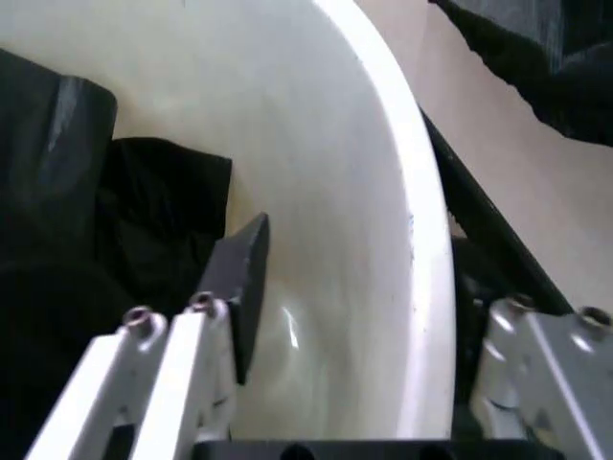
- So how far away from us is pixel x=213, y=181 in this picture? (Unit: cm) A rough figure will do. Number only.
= 18
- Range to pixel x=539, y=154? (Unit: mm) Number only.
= 266
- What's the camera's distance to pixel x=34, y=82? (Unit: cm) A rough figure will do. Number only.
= 17
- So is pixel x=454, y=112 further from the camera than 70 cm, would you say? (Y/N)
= N
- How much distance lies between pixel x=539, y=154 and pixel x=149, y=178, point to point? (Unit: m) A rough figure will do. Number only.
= 0.31
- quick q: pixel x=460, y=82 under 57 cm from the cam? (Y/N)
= Y
